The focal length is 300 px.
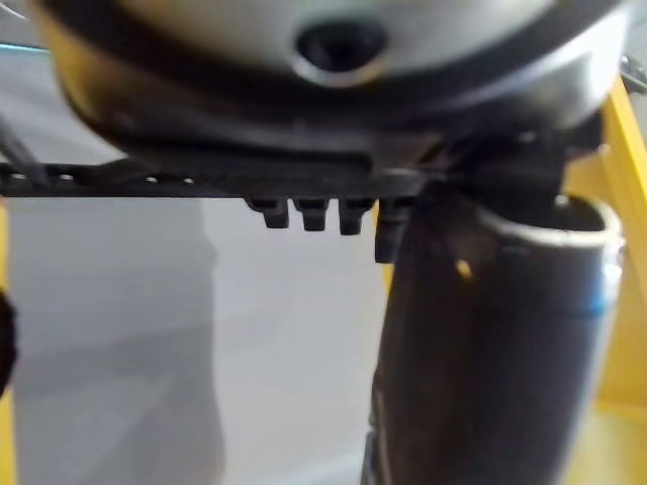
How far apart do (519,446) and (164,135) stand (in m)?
0.083

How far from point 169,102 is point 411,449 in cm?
7.9

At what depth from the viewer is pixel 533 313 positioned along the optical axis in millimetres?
47

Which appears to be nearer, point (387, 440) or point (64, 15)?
point (64, 15)

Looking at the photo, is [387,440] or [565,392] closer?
[565,392]

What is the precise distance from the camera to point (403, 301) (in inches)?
2.45

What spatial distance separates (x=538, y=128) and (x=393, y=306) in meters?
0.042

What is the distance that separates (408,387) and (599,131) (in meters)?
0.058

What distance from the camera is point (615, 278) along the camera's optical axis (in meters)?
0.043

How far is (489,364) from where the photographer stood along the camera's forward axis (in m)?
0.051

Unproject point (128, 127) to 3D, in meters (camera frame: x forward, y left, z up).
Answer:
(0.055, 0.038, 0.024)

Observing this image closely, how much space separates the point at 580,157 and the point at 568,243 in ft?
0.062

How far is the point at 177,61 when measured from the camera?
4.8cm

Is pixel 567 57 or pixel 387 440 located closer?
pixel 567 57

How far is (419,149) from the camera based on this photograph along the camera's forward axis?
2.16 inches

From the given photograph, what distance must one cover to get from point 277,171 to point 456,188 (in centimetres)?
3.5

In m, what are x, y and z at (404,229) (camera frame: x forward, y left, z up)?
(0.066, -0.015, 0.006)

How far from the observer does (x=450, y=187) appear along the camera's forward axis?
2.21 inches

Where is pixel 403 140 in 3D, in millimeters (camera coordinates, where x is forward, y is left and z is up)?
(54, -12, 21)

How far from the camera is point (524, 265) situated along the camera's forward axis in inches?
1.83

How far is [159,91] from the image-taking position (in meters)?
0.050
